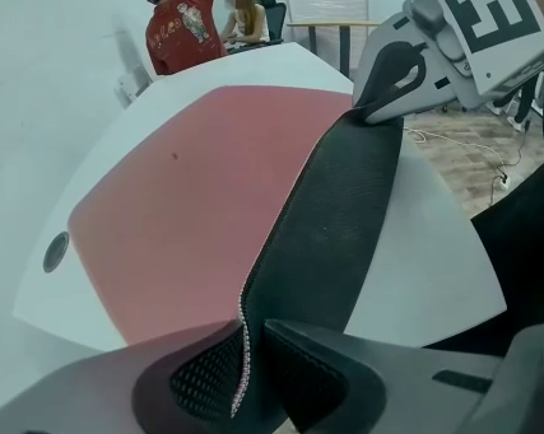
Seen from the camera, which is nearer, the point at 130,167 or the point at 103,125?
the point at 130,167

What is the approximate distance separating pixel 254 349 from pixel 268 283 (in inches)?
1.61

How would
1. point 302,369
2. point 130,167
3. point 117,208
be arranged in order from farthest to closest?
point 130,167
point 117,208
point 302,369

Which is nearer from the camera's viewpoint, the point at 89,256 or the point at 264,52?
the point at 89,256

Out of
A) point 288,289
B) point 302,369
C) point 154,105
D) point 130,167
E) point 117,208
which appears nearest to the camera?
point 302,369

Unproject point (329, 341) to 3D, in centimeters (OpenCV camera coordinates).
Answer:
(2.5, 5.0, 6.9)

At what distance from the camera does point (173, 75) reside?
63.3 cm

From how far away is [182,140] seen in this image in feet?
0.827

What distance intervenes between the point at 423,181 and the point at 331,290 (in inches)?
5.85

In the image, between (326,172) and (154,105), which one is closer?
(326,172)

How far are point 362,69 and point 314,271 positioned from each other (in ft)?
0.677

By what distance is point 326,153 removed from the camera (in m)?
0.165

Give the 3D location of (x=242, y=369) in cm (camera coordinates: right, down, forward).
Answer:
(-1.4, 8.2, 8.4)

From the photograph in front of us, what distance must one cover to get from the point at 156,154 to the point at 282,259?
0.246 m

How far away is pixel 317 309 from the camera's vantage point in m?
0.113

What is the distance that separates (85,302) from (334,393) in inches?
8.54

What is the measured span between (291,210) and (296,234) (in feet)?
0.064

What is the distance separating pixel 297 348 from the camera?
7.0cm

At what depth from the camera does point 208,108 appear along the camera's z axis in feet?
1.007

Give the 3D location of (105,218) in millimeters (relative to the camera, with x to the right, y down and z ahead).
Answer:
(-207, -2, 189)

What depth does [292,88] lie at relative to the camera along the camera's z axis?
0.990ft

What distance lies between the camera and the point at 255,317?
0.104 meters

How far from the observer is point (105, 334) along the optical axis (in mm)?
108
